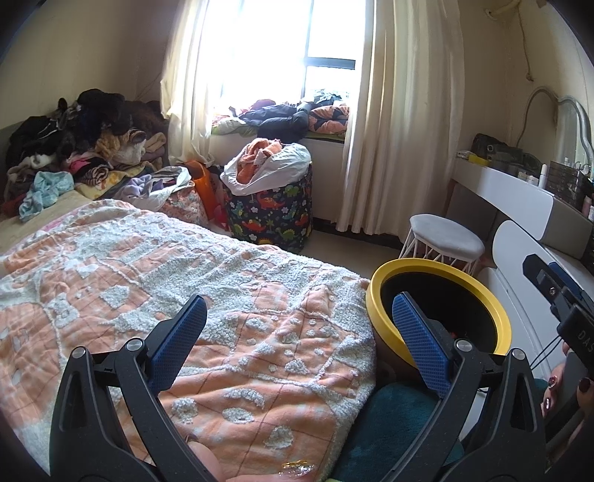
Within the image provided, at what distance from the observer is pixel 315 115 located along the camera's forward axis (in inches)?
53.76

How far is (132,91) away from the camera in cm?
160.9

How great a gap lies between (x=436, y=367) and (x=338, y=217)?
4.608 ft

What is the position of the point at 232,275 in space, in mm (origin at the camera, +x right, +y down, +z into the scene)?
(-101, 63, 350)

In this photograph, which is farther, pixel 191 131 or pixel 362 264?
pixel 191 131

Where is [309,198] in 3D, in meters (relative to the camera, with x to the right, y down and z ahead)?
(0.076, -0.225, 1.339)

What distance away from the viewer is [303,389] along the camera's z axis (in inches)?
7.64

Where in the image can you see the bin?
(501,319)

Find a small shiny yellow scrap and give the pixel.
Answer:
(295, 465)

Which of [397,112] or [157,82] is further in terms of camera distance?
[157,82]

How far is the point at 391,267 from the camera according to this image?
38.2 cm

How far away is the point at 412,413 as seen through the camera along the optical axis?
0.525 ft

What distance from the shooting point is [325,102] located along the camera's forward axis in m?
1.39

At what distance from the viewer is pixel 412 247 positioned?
0.83 metres

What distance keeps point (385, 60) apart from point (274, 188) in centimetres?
98.5

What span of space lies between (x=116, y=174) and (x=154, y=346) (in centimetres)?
170.1

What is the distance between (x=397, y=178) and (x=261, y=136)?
0.93m

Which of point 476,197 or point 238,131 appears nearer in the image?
point 476,197

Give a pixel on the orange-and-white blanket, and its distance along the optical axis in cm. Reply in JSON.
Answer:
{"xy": [149, 267], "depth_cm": 31.8}

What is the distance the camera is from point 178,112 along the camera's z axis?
4.753 ft
